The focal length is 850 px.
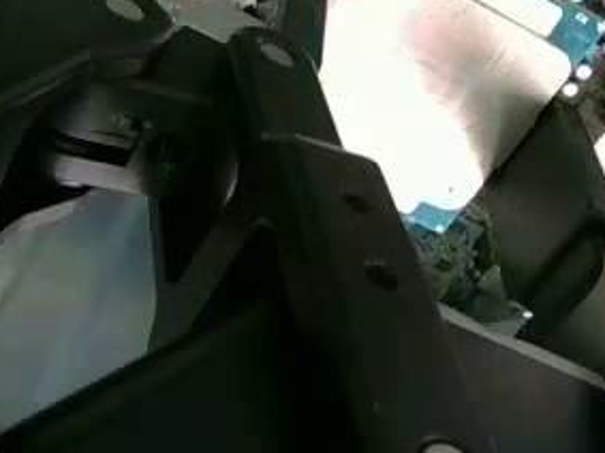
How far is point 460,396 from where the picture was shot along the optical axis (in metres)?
0.073

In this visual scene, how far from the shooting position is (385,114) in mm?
152

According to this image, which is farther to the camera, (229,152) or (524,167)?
(524,167)

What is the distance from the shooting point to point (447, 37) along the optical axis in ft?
0.463

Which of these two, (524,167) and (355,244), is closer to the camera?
(355,244)

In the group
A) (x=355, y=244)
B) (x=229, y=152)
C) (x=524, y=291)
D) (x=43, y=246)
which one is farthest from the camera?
(x=43, y=246)

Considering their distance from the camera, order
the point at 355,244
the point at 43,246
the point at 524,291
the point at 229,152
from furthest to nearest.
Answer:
1. the point at 43,246
2. the point at 524,291
3. the point at 229,152
4. the point at 355,244

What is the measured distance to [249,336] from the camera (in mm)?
80

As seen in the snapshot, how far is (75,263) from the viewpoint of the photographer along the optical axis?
0.294 m

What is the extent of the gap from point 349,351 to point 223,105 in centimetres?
4.6

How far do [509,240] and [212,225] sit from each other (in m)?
0.063

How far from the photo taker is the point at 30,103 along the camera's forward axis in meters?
0.091

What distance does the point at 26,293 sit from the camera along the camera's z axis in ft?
0.906

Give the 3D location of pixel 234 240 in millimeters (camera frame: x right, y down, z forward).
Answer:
(-7, 1, 95)

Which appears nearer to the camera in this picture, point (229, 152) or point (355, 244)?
point (355, 244)

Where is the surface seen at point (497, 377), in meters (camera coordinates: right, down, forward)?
(0.020, 0.015, 0.088)

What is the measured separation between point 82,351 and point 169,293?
174 mm

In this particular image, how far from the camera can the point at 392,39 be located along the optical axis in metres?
0.142

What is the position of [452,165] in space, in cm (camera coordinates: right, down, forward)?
(2.8, -1.2, 15.8)

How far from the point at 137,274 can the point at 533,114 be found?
0.189m

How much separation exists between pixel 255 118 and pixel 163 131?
17 mm

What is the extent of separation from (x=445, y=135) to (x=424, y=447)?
0.094 metres

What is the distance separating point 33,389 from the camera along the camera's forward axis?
0.254 metres
